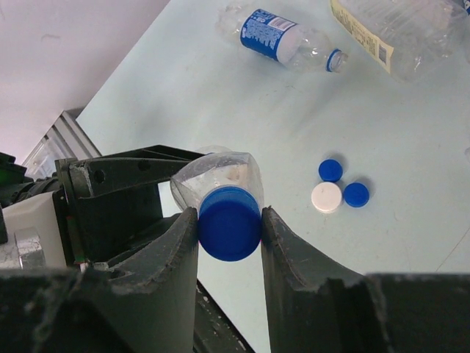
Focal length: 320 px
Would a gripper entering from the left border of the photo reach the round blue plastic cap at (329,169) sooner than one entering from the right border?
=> no
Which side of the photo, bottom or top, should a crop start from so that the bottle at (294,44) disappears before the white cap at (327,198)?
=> top
